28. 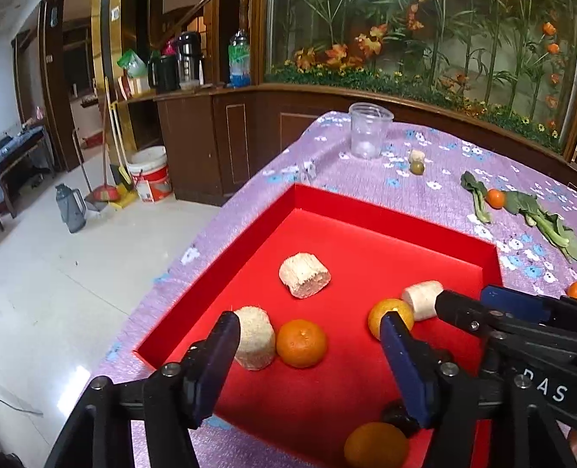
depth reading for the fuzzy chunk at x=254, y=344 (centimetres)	14.9
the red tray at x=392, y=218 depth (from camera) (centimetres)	25.9
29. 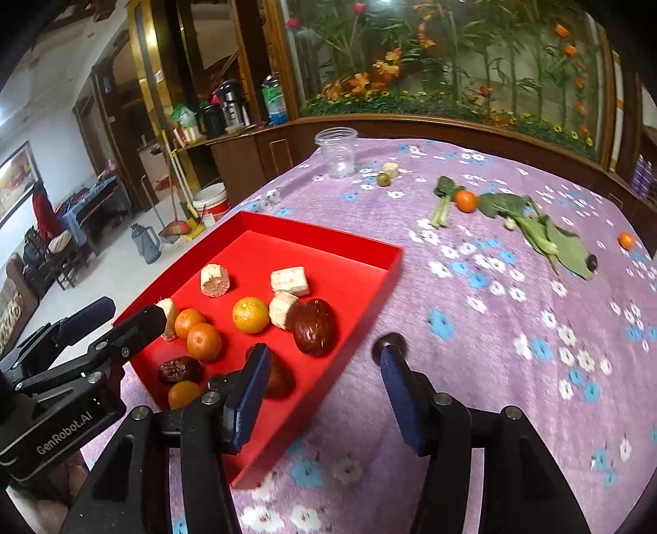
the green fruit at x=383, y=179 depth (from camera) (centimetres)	38.2
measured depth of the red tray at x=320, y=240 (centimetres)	28.0
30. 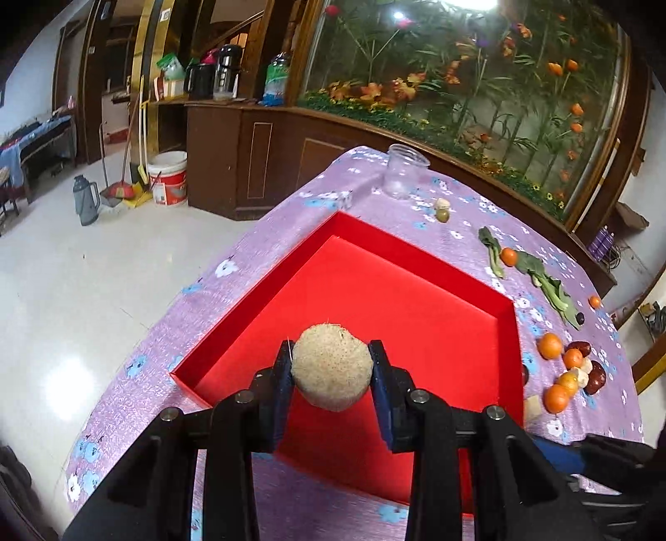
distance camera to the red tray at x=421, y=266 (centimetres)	27.2
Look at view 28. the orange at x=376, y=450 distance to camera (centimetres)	9.4
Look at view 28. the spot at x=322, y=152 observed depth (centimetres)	40.4
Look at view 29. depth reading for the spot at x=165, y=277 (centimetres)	26.2
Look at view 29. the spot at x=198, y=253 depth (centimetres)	29.4
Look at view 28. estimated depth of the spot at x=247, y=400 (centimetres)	14.6
